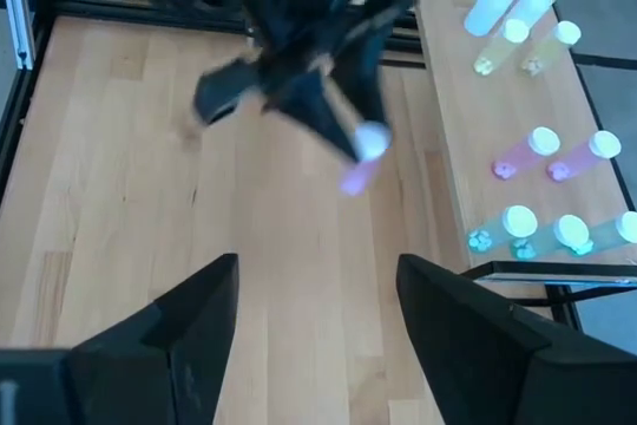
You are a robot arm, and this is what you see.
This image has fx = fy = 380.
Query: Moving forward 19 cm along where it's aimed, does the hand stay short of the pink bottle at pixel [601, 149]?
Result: Yes
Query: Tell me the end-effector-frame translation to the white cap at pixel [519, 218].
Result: 18.9 cm to the right; 6.2 cm down; 19.6 cm forward
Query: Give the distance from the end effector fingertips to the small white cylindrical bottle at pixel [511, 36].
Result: 42.8 cm
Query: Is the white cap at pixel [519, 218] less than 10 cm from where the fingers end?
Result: No
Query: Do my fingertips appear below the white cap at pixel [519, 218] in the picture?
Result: Yes
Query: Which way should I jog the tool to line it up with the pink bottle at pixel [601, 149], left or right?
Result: Right
